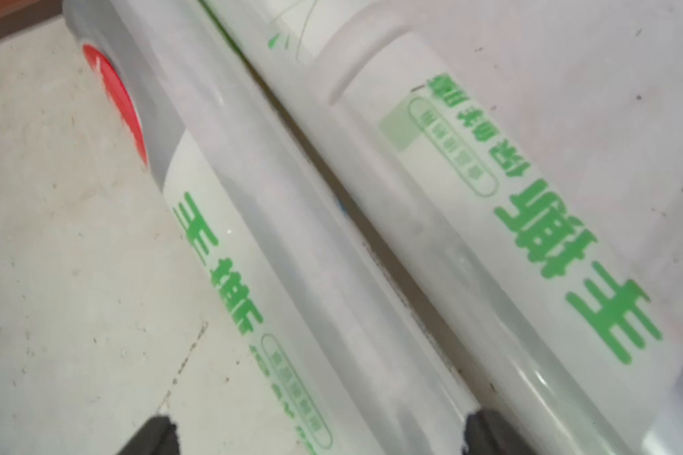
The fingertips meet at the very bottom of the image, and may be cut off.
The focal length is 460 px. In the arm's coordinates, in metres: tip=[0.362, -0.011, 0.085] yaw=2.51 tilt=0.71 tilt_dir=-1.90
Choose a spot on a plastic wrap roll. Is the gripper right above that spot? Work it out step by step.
Plastic wrap roll: at (374, 399)
Spot straight below the gripper: (344, 408)
Error right in the image: about 0.008 m
Error up in the image: about 0.002 m
Image right, in the arm's axes = (cos(yaw), sin(yaw)) = (cos(2.51), sin(2.51)) = (-0.807, 0.590)
Image up, in the arm's axes = (-sin(yaw), cos(yaw)) = (-0.590, -0.807)
Move = error right * image right + error up * image up = 0.008 * (-0.807, 0.590) + 0.002 * (-0.590, -0.807) = (-0.008, 0.003) m
New position = tip + move = (0.362, -0.011) + (-0.008, 0.003) = (0.354, -0.008) m
Length of the move = sqrt((-0.008)^2 + 0.003^2) = 0.009 m
Lined up (within 0.02 m)? 0.009 < 0.02, so yes
